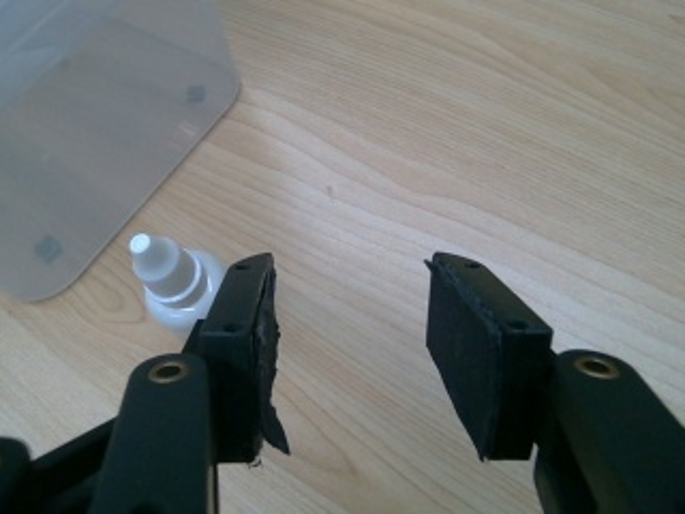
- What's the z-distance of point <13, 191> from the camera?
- roughly 170 mm
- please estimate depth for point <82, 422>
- roughly 193 mm
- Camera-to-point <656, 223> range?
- roughly 215 mm
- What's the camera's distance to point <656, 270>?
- roughly 205 mm
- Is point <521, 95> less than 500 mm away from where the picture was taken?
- yes
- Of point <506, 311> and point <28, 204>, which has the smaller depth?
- point <506, 311>
